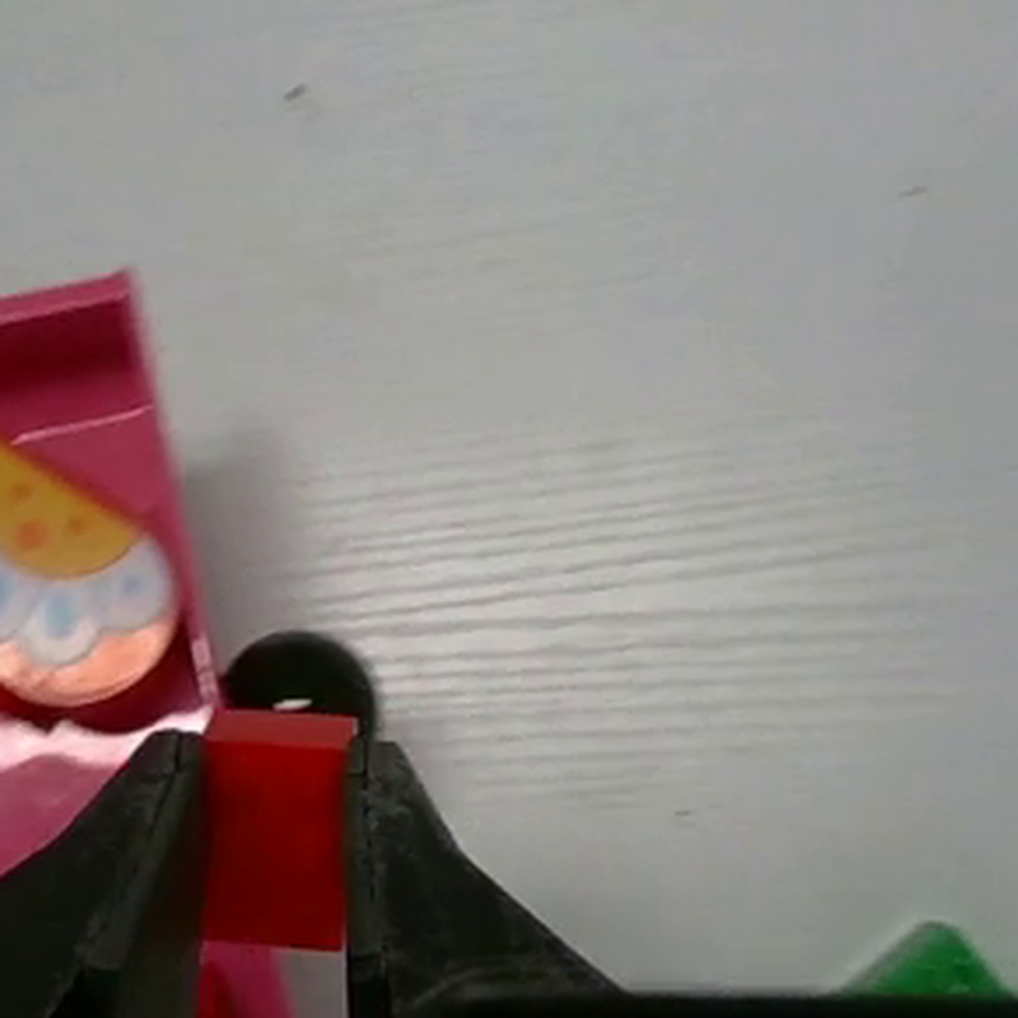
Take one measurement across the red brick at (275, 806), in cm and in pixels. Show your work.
True size ≈ 2.3 cm
Endpoints: (269, 945), (280, 715)
Size in pixels = √((280 − 269)² + (945 − 715)²) = 230 px
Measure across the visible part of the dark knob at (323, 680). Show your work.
True size ≈ 2.7 cm
Endpoints: (233, 659), (376, 693)
Size in pixels = √((376 − 233)² + (693 − 659)²) = 147 px
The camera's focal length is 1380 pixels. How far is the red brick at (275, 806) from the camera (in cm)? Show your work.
Distance from the camera = focal length × true size / size in pixels = 1380 × 2.3 / 230 = 13.8 cm
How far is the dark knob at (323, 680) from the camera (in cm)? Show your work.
Distance from the camera = focal length × true size / size in pixels = 1380 × 2.7 / 147 = 25.3 cm
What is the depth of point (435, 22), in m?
0.347
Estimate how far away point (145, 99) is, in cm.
35.3
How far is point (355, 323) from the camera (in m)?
0.338
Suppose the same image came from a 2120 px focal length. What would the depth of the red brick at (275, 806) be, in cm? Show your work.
Distance from the camera = focal length × true size / size in pixels = 2120 × 2.3 / 230 = 21.2 cm
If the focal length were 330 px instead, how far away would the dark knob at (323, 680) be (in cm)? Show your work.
Distance from the camera = focal length × true size / size in pixels = 330 × 2.7 / 147 = 6.1 cm
